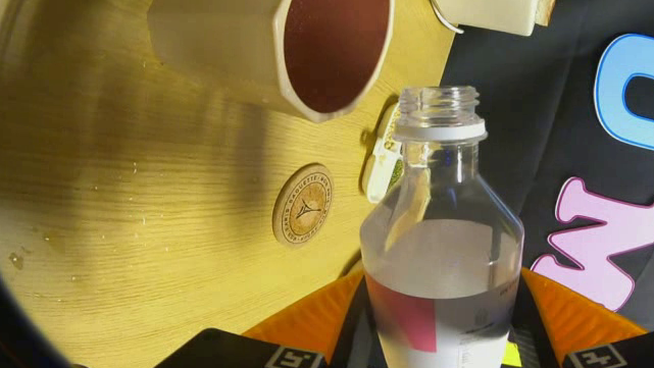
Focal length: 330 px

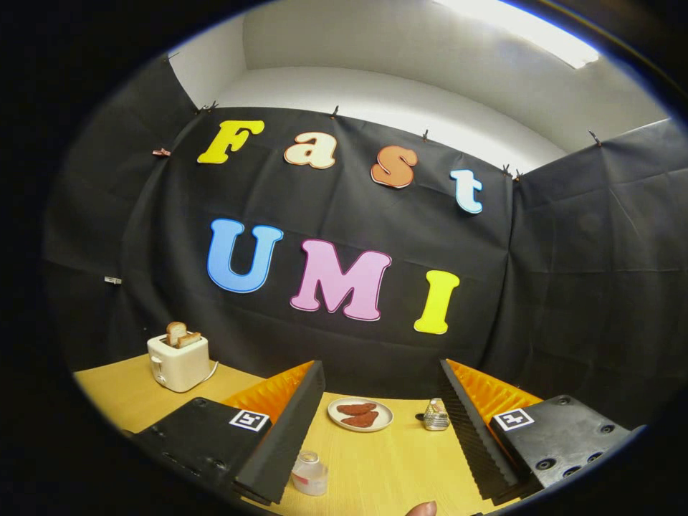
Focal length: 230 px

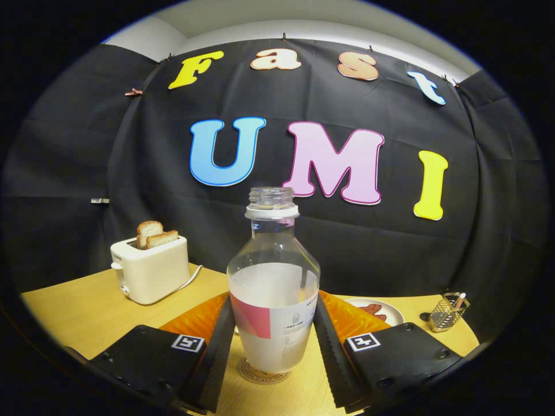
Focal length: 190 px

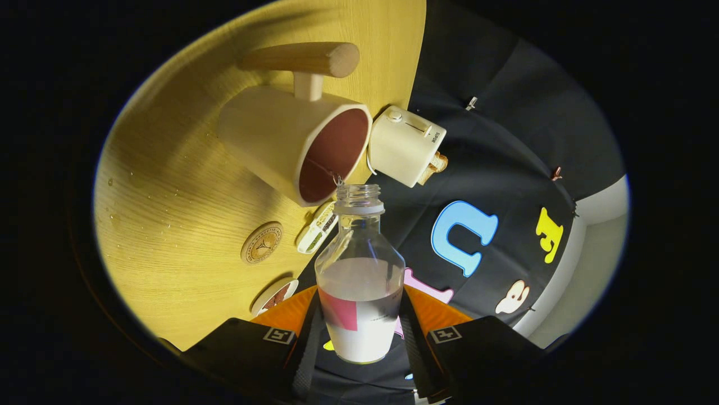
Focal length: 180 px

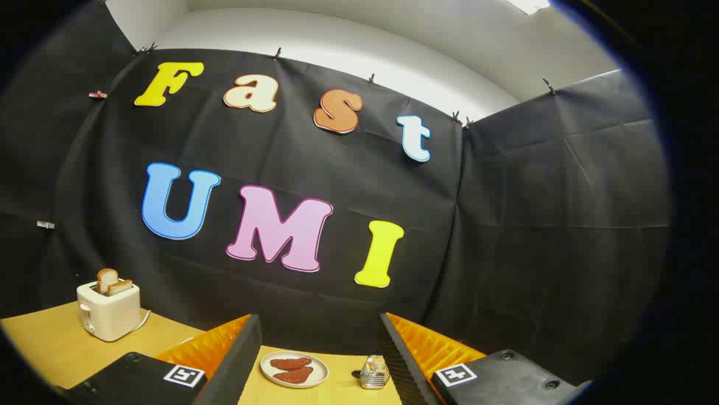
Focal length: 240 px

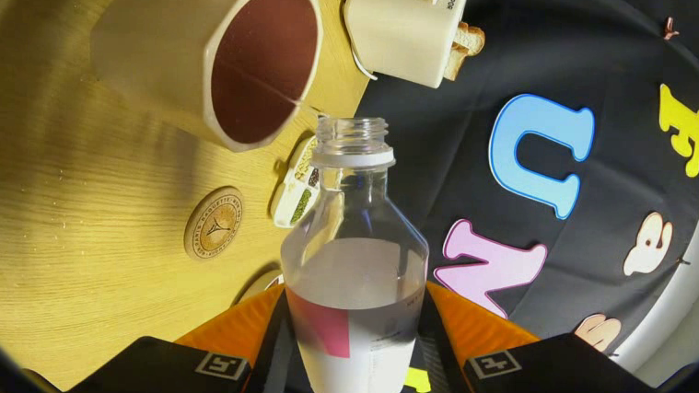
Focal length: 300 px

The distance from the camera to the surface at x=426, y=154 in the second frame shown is 100.0 centimetres.
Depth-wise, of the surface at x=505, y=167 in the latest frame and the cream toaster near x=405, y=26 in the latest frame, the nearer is the cream toaster near x=405, y=26 in the latest frame.
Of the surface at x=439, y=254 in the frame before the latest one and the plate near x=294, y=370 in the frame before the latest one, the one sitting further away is the surface at x=439, y=254 in the frame before the latest one.
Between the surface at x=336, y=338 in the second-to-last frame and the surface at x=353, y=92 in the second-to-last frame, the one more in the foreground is the surface at x=336, y=338 in the second-to-last frame.
